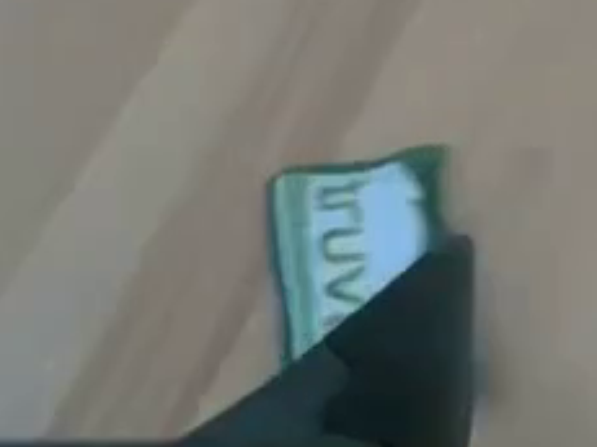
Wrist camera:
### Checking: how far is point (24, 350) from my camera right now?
18.3 centimetres.

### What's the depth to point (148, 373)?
17.6 centimetres.

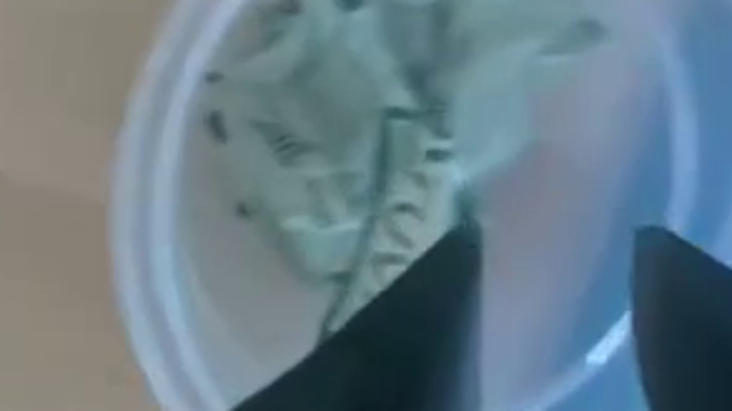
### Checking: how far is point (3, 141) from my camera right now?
17.7 centimetres.

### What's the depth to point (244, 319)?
19.7 centimetres.

